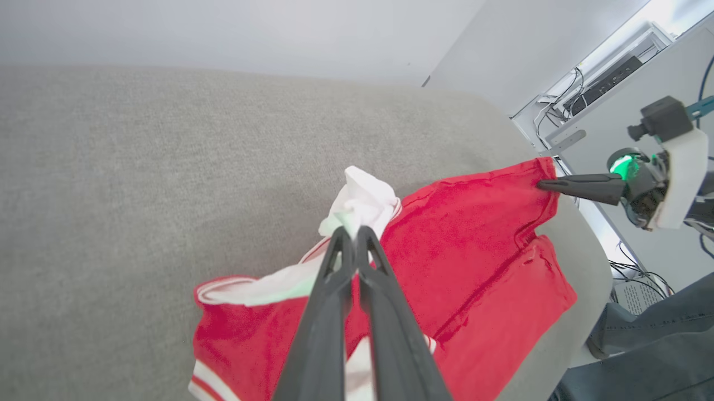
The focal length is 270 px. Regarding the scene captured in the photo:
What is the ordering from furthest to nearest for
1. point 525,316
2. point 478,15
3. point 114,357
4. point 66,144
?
point 478,15 → point 525,316 → point 66,144 → point 114,357

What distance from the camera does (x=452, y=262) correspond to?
0.289m

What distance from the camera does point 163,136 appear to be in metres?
0.250

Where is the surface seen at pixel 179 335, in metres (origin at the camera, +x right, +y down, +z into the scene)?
(-0.115, 0.096, 0.178)

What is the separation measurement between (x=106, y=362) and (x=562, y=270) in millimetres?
492

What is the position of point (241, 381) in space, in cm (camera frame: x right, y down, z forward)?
(-7.1, 12.0, 16.9)

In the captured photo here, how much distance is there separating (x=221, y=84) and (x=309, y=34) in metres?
0.225

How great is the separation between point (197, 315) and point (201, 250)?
47 millimetres

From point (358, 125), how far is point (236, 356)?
11.28 inches

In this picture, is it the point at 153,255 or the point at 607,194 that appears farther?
the point at 607,194

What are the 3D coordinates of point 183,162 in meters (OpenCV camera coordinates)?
(-0.151, -0.024, 0.242)

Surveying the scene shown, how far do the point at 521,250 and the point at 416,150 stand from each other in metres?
0.187

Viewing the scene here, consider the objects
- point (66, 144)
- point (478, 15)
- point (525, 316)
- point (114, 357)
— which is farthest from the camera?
point (478, 15)

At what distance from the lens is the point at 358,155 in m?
0.331

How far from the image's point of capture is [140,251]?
0.194 meters

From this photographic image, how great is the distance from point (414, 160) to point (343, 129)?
10.2 cm

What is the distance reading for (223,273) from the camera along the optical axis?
207 millimetres

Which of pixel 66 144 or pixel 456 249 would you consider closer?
pixel 66 144

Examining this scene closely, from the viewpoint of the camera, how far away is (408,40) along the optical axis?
0.557 meters

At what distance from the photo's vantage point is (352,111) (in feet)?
1.257

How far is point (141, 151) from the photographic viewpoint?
0.234m

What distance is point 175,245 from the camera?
0.204 meters

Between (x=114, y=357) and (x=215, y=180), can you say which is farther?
(x=215, y=180)
